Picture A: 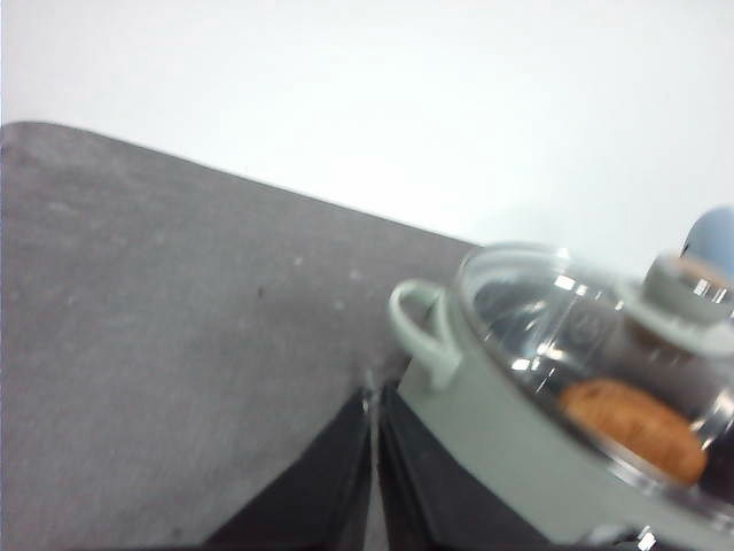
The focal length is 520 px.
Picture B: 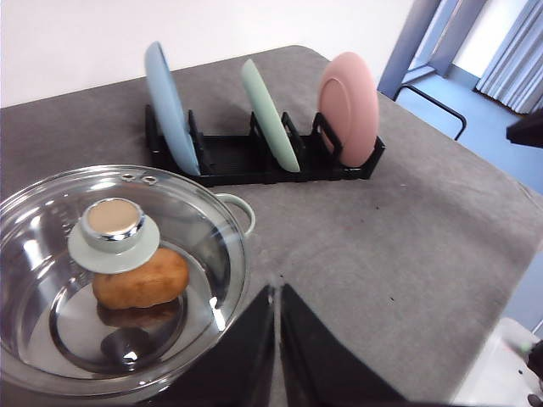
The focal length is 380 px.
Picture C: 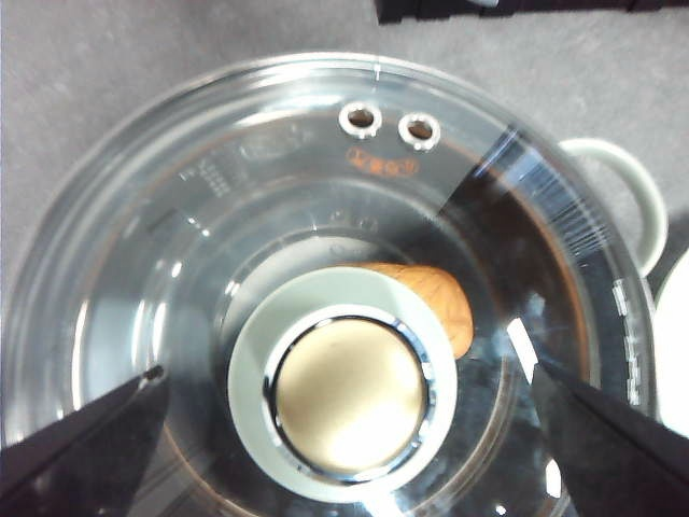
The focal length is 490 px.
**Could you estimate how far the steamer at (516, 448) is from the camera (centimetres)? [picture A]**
About 24.3 cm

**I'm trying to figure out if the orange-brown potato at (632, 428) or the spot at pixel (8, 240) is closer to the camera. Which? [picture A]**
The orange-brown potato at (632, 428)

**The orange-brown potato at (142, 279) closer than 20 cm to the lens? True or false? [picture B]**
False

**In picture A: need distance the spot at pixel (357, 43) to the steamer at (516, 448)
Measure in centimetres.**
About 56.6 cm

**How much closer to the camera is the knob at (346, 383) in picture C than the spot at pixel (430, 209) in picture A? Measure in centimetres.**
65.2 cm

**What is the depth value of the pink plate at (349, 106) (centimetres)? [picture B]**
About 62.1 cm

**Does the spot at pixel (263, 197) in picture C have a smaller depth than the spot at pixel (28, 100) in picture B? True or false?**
True

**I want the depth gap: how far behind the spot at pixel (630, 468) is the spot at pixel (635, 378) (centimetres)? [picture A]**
About 14.5 cm

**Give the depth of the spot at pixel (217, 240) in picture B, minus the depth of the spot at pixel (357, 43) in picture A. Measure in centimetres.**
-23.7 cm

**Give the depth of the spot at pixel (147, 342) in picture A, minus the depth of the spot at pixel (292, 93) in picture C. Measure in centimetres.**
20.7 cm

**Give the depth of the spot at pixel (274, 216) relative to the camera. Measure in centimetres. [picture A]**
About 66.1 cm

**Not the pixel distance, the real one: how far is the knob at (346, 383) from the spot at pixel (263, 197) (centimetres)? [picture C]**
About 13.5 cm

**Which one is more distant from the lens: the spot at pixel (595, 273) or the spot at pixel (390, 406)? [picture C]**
The spot at pixel (595, 273)

